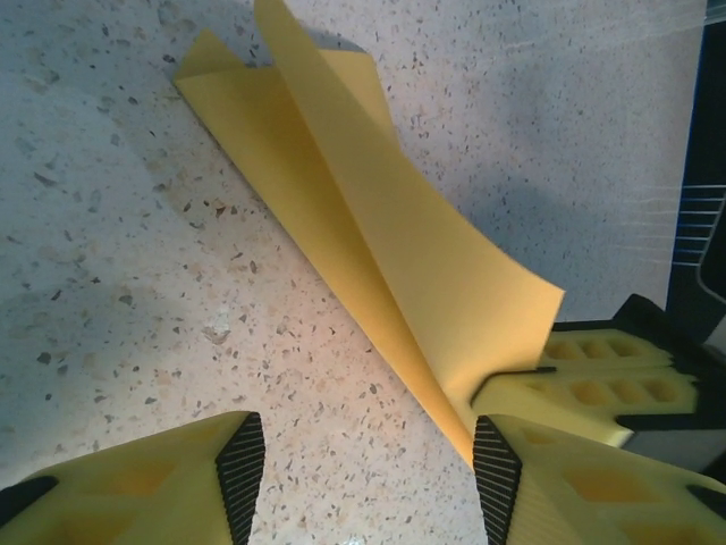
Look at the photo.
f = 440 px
pre-approach fingertip alignment for the paper @ (374,227):
0.1 cm to the right, then 3.3 cm up.
gripper advance to level with the paper @ (374,227):
3.4 cm.
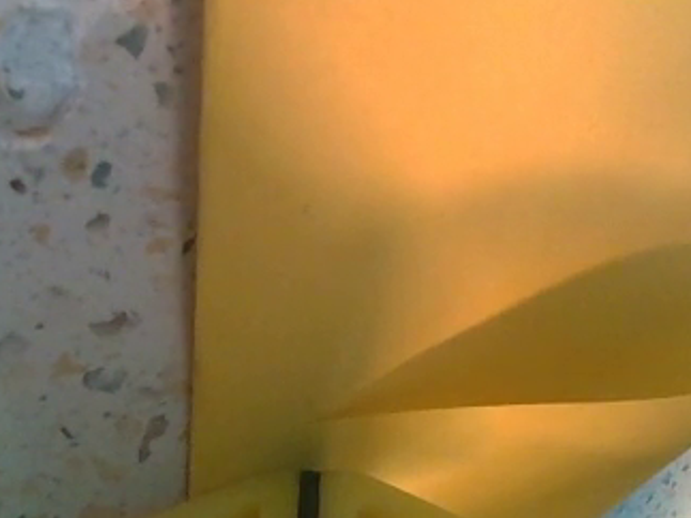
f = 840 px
pre-approach fingertip alignment for the paper @ (512,18):
2.0 cm to the right, then 5.2 cm up.
gripper advance to level with the paper @ (512,18):
1.6 cm.
